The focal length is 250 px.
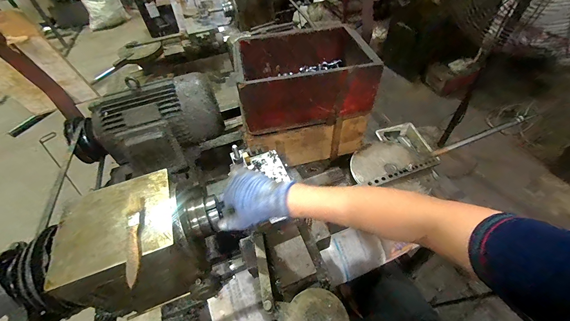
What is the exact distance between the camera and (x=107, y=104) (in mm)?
620

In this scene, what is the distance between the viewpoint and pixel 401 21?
2235 millimetres

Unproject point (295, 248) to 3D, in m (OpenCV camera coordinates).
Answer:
(0.021, 0.168, 0.483)

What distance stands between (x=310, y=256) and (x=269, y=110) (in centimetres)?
35.5

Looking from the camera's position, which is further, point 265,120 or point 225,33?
point 225,33

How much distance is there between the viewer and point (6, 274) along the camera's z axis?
386mm

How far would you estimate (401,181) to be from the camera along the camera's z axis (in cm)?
58.1

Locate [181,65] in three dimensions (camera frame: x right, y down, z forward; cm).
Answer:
(-52.7, -48.3, 128.4)

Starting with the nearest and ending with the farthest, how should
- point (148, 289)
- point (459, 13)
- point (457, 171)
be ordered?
1. point (148, 289)
2. point (457, 171)
3. point (459, 13)

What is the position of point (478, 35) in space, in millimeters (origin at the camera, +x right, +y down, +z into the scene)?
(1523, -985, 1979)

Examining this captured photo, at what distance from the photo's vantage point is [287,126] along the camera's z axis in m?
0.683

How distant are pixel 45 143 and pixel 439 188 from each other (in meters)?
1.696

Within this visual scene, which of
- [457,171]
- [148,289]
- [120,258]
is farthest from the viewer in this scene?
[457,171]

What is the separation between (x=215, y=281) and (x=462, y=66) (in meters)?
2.523

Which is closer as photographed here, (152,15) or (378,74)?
(378,74)

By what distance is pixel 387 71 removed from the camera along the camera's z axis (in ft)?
7.276

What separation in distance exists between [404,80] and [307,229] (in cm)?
204.3

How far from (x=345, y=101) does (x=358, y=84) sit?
0.054 m

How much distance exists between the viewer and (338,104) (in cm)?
66.2

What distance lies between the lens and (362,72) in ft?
1.992

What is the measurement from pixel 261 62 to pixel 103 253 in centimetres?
61.9

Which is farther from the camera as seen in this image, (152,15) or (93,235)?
(152,15)

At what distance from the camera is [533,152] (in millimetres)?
1740
